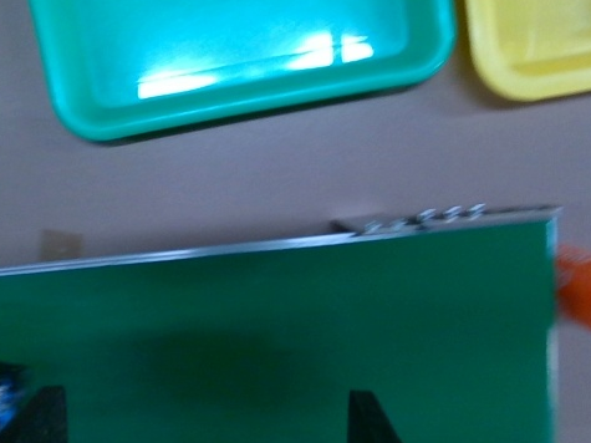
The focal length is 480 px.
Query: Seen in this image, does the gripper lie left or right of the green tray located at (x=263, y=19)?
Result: Left
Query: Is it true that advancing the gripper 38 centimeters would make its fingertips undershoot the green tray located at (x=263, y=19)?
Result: No
